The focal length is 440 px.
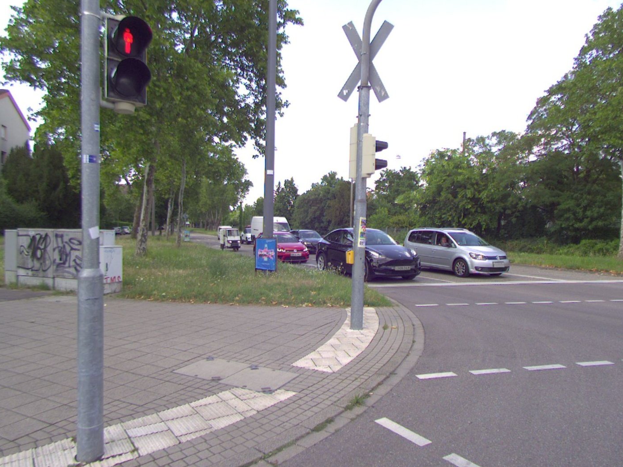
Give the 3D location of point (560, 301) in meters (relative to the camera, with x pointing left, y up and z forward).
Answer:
(-5.46, -1.43, 9.77)

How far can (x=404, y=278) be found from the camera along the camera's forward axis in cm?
1407

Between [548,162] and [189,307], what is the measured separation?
95.9ft

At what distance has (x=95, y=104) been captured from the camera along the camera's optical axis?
2.92 meters

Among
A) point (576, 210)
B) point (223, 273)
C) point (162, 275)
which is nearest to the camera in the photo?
point (162, 275)

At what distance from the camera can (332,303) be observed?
9.01 m

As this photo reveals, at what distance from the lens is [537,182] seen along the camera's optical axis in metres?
31.4

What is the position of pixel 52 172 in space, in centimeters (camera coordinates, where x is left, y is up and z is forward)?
(2814, 644, 4769)

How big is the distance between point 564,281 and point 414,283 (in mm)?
4641

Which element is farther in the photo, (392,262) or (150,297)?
(392,262)

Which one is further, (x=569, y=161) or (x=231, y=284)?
(x=569, y=161)

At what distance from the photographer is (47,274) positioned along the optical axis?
10473mm

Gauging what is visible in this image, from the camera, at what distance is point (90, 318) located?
7346mm

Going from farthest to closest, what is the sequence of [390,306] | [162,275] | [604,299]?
[162,275], [604,299], [390,306]

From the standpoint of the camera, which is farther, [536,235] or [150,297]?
[536,235]

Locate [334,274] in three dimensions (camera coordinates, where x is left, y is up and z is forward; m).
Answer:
(-0.61, -1.06, 11.71)

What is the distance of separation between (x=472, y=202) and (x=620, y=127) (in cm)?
1396

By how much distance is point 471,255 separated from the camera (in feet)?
48.0

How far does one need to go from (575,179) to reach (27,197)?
1908 inches

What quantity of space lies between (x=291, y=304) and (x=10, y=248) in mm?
7385

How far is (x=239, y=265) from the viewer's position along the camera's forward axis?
15117 millimetres

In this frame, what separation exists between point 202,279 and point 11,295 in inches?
165

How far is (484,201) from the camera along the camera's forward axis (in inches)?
1445
